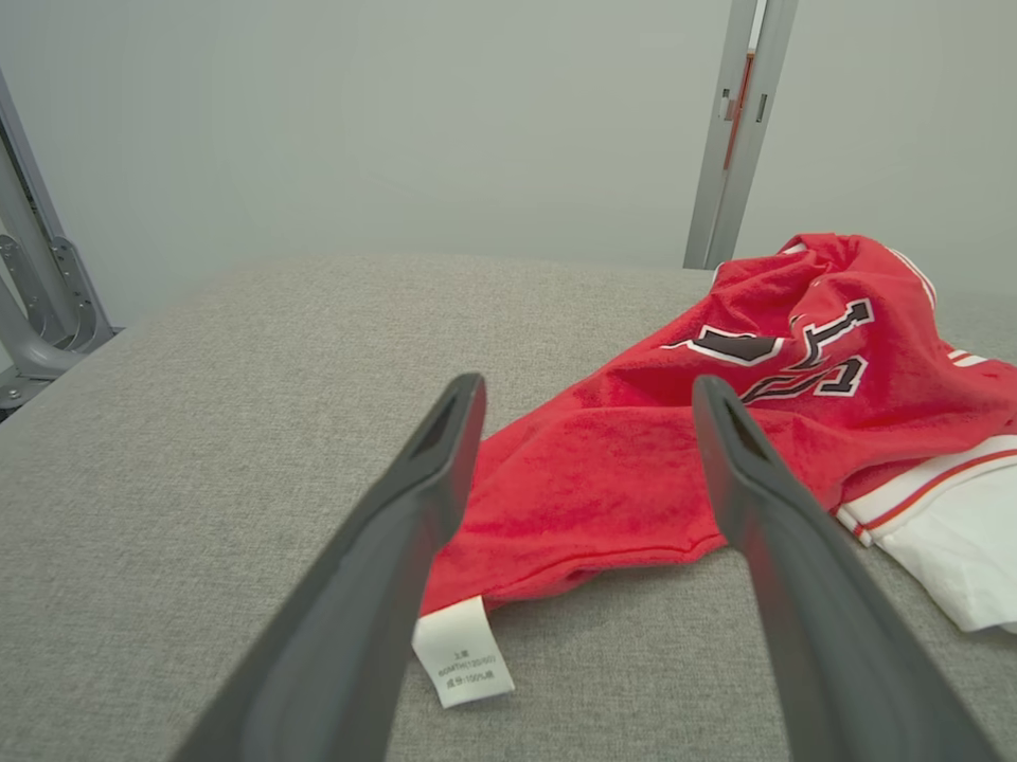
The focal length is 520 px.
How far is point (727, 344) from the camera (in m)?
0.225
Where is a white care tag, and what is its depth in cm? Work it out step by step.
Pixel: (461, 650)
Opposite edges: (442, 610), (476, 700)
Span in the image = √((476 − 442)² + (700 − 610)²) = 96 px
Actual span ≈ 3.3 cm
Depth = focal length × actual span / span in the image = 520 × 3.3 / 96 = 17.9 cm
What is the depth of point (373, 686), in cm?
6.2
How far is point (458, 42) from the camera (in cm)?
65.4
